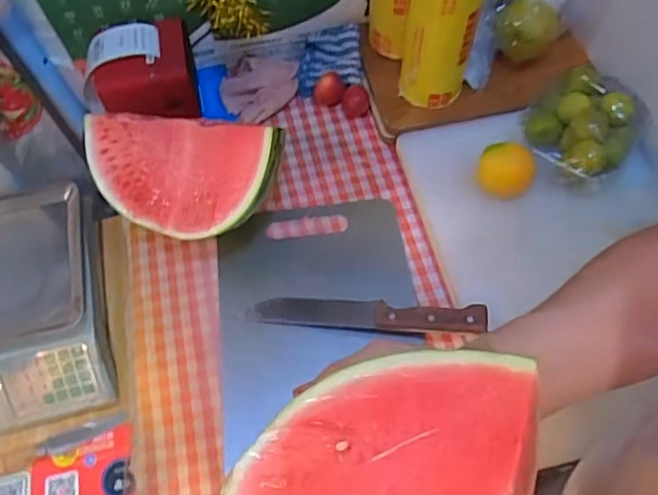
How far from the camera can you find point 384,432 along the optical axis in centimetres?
31.6

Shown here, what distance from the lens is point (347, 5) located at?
2.754ft

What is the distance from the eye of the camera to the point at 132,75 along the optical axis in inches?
29.13

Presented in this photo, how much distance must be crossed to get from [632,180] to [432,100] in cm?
27.0

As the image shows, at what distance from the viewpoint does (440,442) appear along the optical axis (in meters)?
0.305

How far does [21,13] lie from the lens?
2.477ft

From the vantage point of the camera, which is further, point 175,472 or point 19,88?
point 19,88

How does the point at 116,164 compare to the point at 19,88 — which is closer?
the point at 116,164

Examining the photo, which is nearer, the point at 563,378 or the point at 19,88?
the point at 563,378

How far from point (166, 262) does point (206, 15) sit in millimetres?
341

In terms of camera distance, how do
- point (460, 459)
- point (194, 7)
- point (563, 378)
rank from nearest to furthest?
point (460, 459) → point (563, 378) → point (194, 7)

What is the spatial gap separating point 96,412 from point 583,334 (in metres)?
0.660

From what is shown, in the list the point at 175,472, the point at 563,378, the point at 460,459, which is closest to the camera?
the point at 460,459

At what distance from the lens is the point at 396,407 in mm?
324

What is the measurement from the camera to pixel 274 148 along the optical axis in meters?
0.661

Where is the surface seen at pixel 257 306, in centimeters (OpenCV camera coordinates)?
(-8.5, 6.9, 70.3)

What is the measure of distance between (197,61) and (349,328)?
1.567 feet

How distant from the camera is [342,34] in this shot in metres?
0.863

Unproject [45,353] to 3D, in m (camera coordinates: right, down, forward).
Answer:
(-0.371, 0.138, 0.770)

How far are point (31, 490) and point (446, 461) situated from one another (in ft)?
2.243

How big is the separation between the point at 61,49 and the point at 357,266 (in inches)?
20.65

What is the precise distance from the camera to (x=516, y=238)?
74.9cm

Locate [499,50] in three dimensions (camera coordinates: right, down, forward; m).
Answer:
(0.232, -0.269, 0.803)
